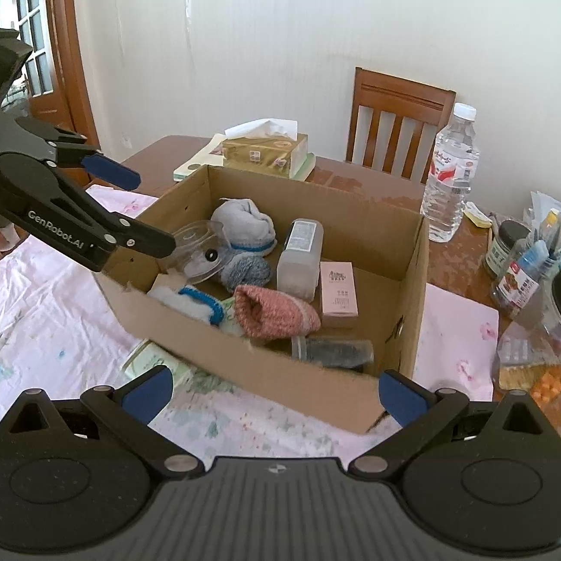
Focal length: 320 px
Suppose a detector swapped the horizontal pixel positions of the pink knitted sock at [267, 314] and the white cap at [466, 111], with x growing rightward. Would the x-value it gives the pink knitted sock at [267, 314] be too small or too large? Too large
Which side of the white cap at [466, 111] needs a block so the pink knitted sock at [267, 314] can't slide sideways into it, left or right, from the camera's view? Left
